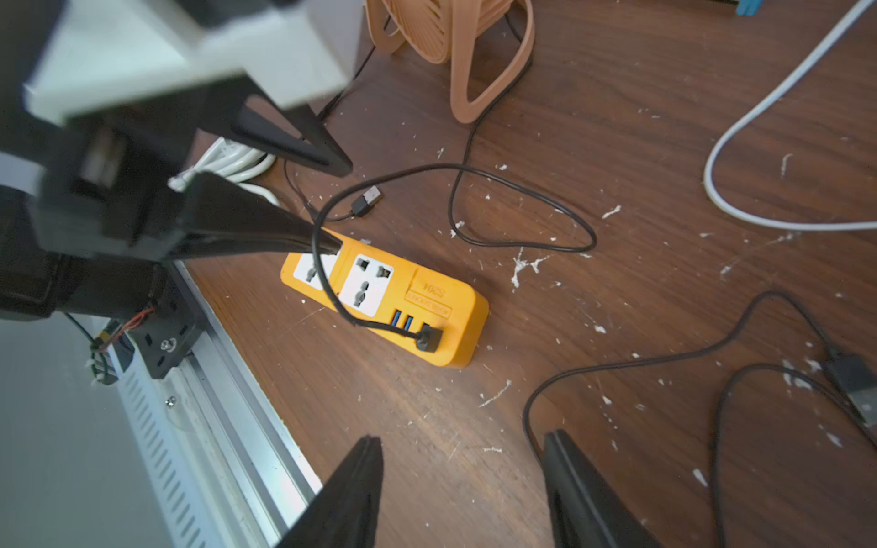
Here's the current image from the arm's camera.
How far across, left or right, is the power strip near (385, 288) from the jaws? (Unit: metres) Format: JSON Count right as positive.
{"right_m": -0.042}
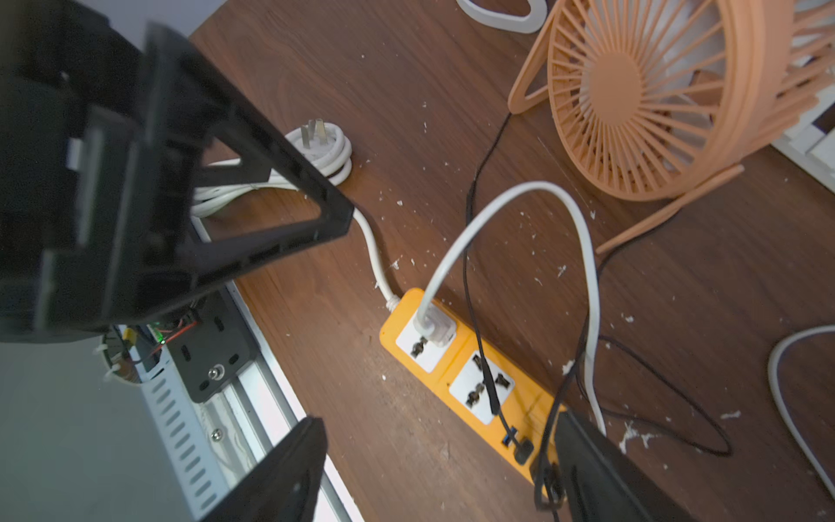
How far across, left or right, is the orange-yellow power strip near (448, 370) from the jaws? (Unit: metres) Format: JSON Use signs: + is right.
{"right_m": 0.015}
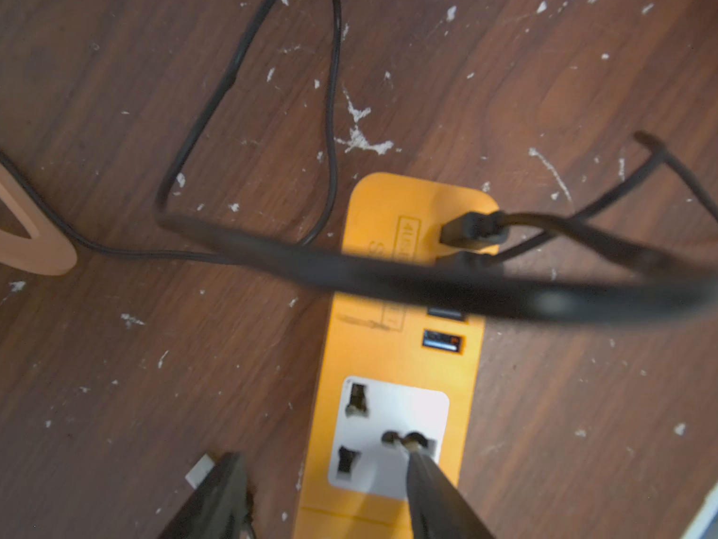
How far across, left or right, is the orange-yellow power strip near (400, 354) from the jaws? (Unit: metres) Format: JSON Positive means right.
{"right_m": 0.026}
